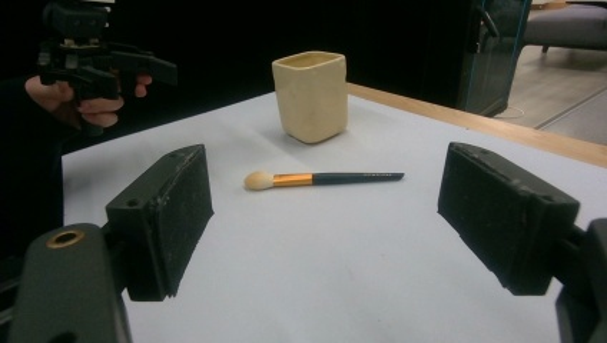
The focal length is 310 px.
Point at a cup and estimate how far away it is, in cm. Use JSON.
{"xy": [308, 73], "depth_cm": 39.0}
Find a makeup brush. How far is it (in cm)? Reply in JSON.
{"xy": [259, 180], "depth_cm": 36.0}
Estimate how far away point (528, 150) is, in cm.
37.2
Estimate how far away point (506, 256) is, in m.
0.069
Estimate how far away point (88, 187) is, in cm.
42.3
